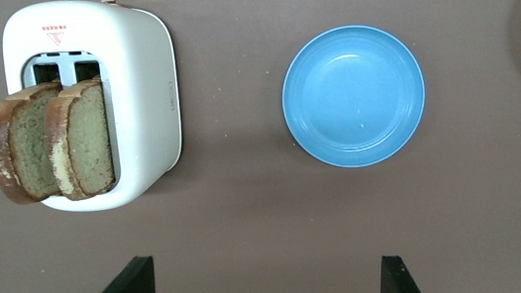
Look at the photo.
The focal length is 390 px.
Please report the up or down distance, in the wrist camera image, between the gripper's pointing line and the blue plate at 353,97. No need to be exact. Reply in plain English. 59 mm up in the tool frame.
Is the blue plate at 353,97 beyond where the jaws end up after a 240 mm advance along their pointing direction? Yes or no? yes
my fingertips and the bread slice at 16,145: how far apart? No need to be exact. Reply in plain English. Close to 286 mm.
Looking at the gripper, is the blue plate at 353,97 off to its left or its right? Reply in plain English. The blue plate at 353,97? right.
